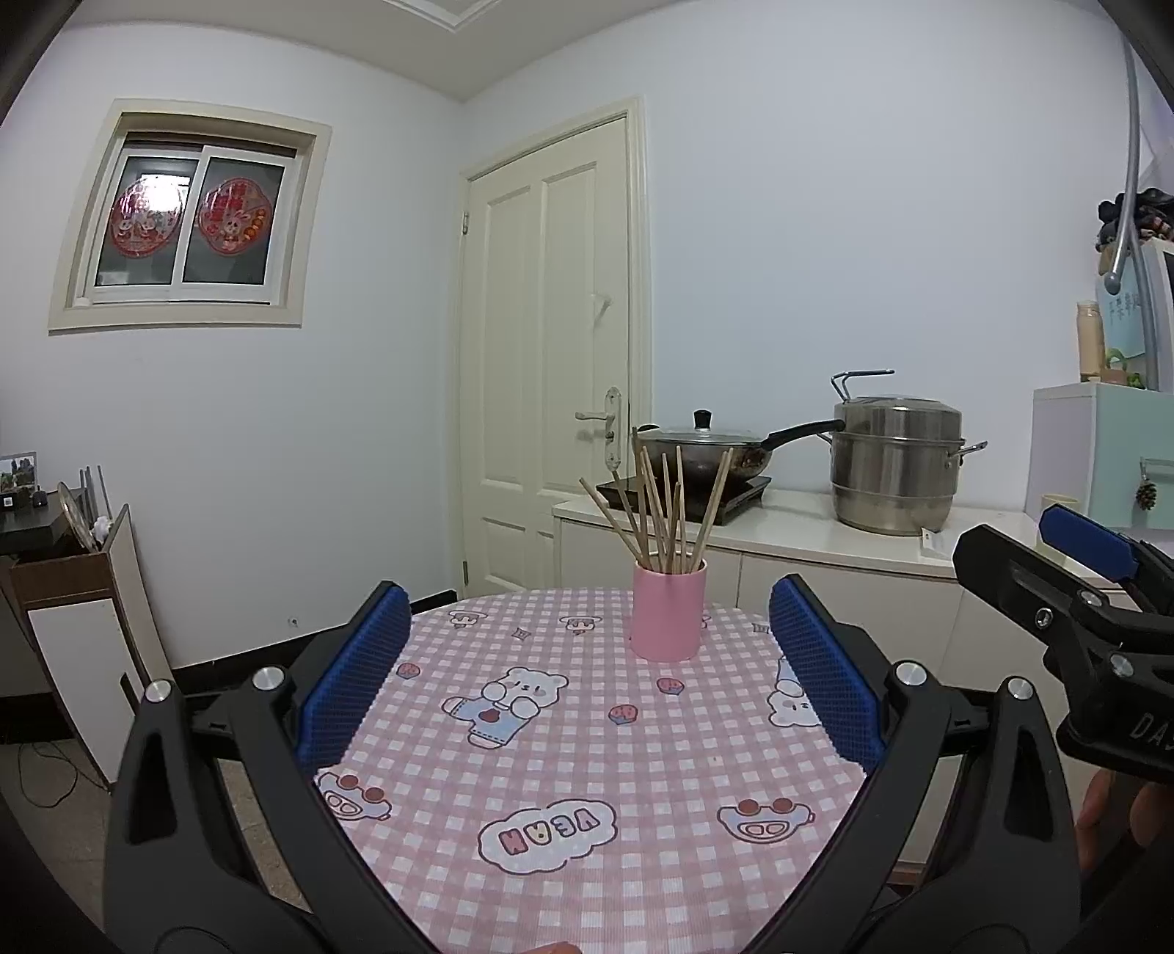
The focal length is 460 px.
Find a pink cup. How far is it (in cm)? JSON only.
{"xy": [666, 601], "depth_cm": 44.6}
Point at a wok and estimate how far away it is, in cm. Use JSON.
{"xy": [703, 445], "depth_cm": 83.3}
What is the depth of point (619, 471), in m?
1.39
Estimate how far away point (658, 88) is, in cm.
116.7
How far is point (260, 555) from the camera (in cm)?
126.3
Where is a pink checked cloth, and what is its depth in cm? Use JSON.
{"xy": [532, 783], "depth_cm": 27.2}
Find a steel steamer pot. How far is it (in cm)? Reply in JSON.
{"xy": [899, 452], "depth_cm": 64.1}
